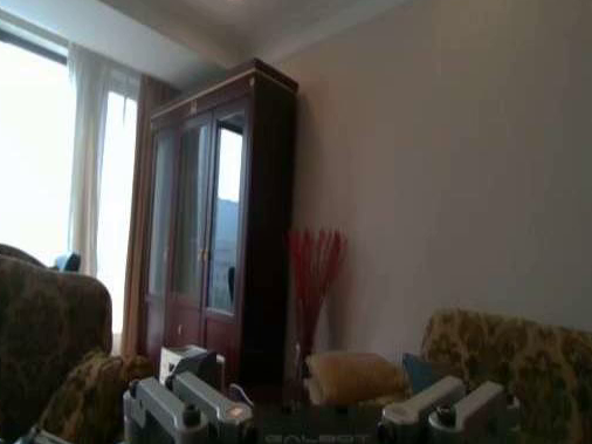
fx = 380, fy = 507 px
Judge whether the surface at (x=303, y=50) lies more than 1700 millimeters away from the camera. yes
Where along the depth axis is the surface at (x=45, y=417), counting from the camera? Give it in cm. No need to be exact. Roughly 125 centimeters from the viewpoint.
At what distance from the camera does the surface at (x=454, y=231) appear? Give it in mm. Roughly 2003 millimeters.
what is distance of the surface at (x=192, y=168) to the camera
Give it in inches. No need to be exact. 122 inches.
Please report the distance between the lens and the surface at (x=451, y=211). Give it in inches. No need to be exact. The surface at (x=451, y=211) sits about 80 inches away.
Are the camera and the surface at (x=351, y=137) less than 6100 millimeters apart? yes
